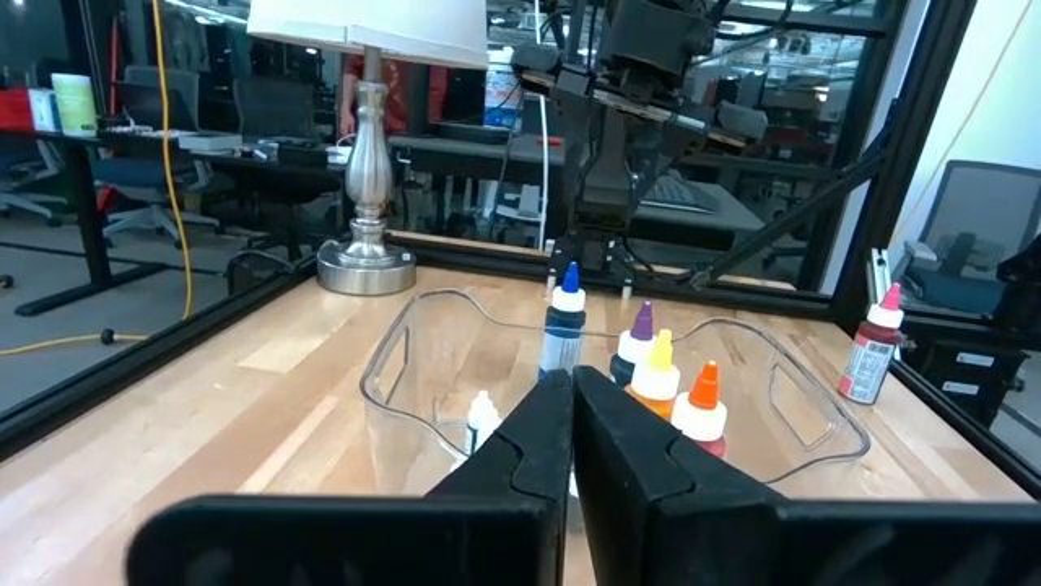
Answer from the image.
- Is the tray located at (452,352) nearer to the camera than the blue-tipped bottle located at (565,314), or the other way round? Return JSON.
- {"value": "blue-tipped bottle"}
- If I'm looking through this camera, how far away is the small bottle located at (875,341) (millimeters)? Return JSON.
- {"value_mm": 499}
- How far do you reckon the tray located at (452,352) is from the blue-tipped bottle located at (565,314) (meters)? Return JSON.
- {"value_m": 0.138}
